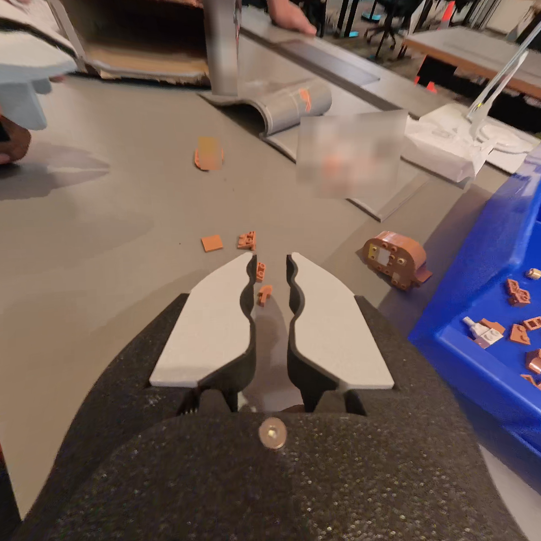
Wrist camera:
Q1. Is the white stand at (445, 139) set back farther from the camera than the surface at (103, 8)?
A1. no

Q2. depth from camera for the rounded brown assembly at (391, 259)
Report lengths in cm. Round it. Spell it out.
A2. nineteen centimetres

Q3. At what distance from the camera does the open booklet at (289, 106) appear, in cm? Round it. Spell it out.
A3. thirty centimetres

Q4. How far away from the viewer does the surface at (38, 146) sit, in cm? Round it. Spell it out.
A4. twenty-six centimetres

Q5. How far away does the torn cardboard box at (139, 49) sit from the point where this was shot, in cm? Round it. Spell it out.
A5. forty-three centimetres

